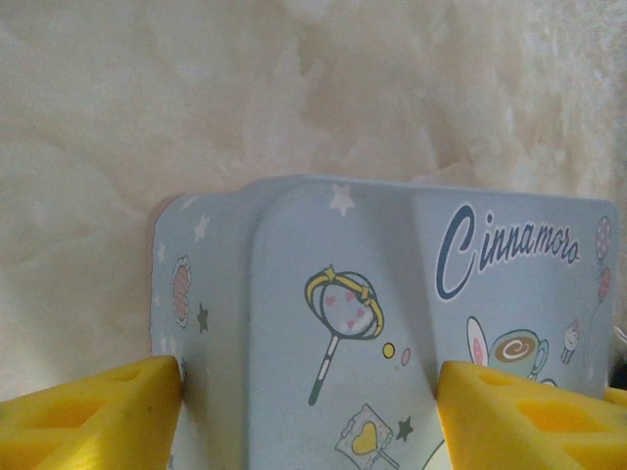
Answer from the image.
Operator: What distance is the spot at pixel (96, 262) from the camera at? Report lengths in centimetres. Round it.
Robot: The estimated depth of the spot at pixel (96, 262) from the camera is 12 centimetres.
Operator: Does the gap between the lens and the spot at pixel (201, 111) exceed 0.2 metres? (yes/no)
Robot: No.
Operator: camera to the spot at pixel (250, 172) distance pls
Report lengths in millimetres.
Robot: The spot at pixel (250, 172) lies at roughly 142 millimetres from the camera.
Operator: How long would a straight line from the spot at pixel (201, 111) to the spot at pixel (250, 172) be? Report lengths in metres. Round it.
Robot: The straight-line distance between the spot at pixel (201, 111) and the spot at pixel (250, 172) is 0.03 metres.
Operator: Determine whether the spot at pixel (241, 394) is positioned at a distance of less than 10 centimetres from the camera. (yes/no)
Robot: Yes.
